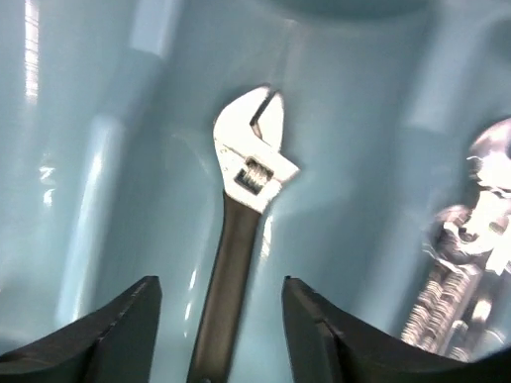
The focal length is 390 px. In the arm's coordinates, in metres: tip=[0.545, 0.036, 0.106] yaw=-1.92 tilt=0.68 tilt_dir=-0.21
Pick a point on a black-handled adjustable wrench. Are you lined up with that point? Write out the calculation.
Black-handled adjustable wrench: pixel (238, 243)
Spot straight below the gripper: (236, 245)
Gap right in the image ≈ 0.001 m
Gap up in the image ≈ 0.000 m
Image right, in the arm's axes = (cos(yaw), sin(yaw)) = (cos(-1.92), sin(-1.92)) = (-0.342, -0.940)
Image up, in the arm's axes = (-sin(yaw), cos(yaw)) = (0.940, -0.342)
Move = gap right * image right + gap up * image up = 0.001 * (-0.342, -0.940) + 0.000 * (0.940, -0.342) = (0.000, -0.001) m
Goal = tip + move = (0.545, 0.036) + (0.000, -0.001) = (0.545, 0.035) m
Length of the move = sqrt(0.000^2 + (-0.001)^2) = 0.001 m
Lined up (within 0.02 m)? 0.001 < 0.02, so yes
